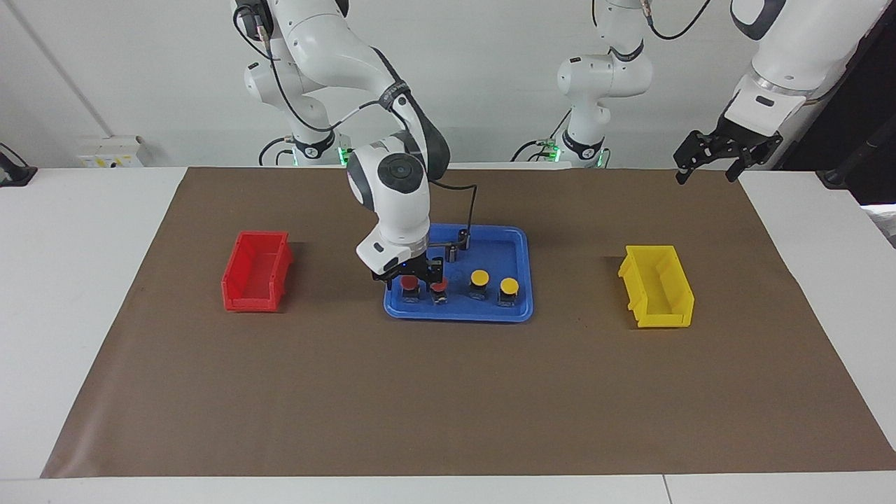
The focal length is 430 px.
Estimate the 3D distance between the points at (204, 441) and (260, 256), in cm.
42.0
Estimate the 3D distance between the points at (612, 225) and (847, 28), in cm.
67.3
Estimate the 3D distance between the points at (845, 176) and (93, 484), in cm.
194.7
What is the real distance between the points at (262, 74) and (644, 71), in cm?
96.3
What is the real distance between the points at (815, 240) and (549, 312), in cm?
77.1
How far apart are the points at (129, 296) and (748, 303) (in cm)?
143.6
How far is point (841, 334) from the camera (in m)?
0.97
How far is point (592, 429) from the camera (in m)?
0.84
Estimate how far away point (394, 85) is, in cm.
74.1
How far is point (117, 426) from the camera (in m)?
0.82
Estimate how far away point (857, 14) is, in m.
0.47
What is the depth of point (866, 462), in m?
0.81
